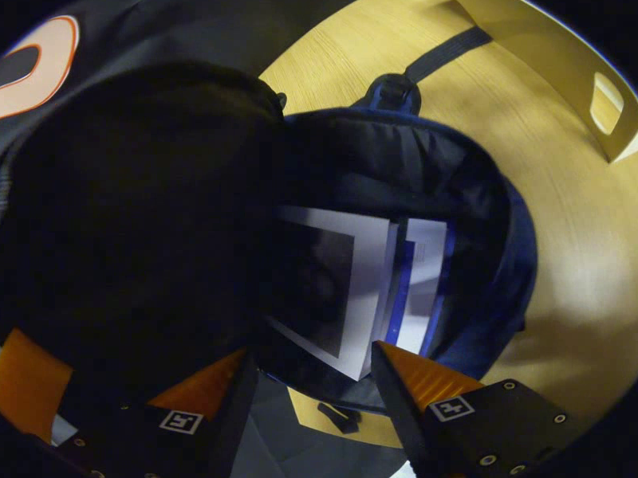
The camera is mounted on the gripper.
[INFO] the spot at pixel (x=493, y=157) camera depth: 17.5 centimetres.
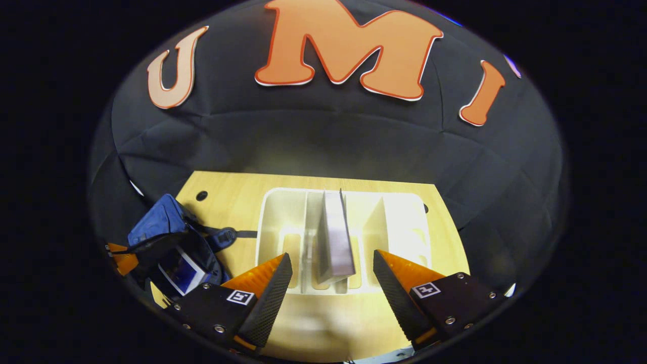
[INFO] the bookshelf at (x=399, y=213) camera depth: 30.5 centimetres.
